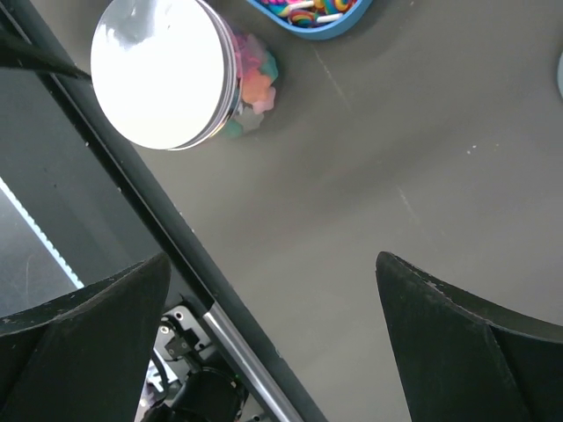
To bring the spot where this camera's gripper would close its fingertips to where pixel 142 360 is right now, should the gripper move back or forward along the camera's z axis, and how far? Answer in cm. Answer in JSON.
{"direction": "back", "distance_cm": 3.2}

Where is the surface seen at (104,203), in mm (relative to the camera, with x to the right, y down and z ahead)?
(-179, -11, 345)

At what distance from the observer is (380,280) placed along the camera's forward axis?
0.473ft

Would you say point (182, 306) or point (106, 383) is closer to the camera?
point (106, 383)

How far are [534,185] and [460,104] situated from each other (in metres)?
0.08

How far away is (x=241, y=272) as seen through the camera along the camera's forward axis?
1.085 ft

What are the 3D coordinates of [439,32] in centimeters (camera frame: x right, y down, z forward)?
(10.9, -12.5, 23.5)

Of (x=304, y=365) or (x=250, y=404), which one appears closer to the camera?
(x=304, y=365)

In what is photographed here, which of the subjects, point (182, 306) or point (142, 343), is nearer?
point (142, 343)

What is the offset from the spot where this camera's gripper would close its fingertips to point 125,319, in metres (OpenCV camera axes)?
(-0.044, 0.012, -0.044)

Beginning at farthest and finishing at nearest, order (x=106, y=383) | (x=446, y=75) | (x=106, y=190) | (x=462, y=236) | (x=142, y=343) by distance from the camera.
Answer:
(x=106, y=190) > (x=462, y=236) > (x=446, y=75) > (x=142, y=343) > (x=106, y=383)

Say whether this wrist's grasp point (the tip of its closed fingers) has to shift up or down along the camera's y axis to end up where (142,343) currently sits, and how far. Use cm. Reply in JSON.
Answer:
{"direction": "down", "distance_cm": 2.4}

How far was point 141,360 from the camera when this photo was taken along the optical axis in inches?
4.58

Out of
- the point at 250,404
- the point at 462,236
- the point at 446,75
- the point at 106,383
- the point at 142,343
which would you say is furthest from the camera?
the point at 250,404

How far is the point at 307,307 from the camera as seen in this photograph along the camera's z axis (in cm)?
32.4

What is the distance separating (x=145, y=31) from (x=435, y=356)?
0.20 m

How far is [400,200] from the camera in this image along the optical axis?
10.81 inches

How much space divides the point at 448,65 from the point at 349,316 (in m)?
0.22

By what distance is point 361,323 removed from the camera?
12.39 inches

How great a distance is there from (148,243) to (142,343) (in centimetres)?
24.5

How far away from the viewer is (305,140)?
280 mm

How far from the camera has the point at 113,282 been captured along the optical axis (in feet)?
0.34

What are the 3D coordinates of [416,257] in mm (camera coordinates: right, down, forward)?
(112, 36, 284)

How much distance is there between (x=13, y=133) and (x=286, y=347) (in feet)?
1.16

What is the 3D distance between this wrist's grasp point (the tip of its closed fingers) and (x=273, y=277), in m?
0.18

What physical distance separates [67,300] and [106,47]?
0.16m

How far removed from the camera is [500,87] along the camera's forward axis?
0.23 metres
